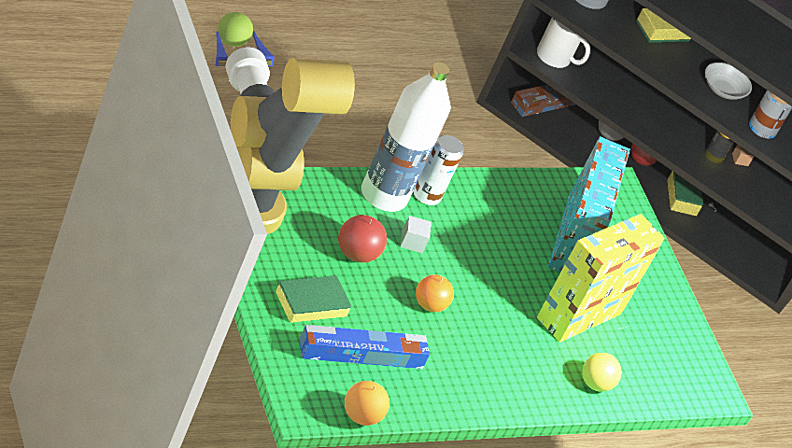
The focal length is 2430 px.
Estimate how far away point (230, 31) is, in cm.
427.2
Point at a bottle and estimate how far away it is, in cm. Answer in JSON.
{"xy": [408, 141], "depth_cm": 419.2}
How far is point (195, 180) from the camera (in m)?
3.655
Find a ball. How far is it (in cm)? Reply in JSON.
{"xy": [601, 371], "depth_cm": 411.8}
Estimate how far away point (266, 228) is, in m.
4.153
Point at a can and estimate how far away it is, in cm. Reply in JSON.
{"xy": [438, 170], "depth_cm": 428.9}
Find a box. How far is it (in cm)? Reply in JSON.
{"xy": [590, 199], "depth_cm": 426.3}
